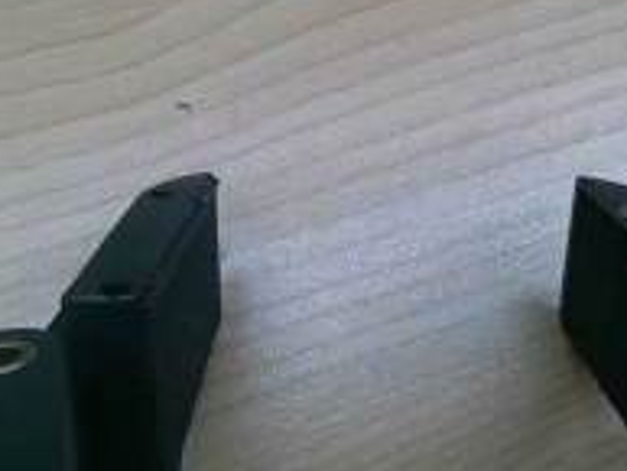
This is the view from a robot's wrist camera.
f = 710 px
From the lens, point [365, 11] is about 138 mm away.
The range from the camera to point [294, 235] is 116 mm.
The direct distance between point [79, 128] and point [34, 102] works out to 11 mm.
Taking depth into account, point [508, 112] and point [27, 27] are 94 mm apart.
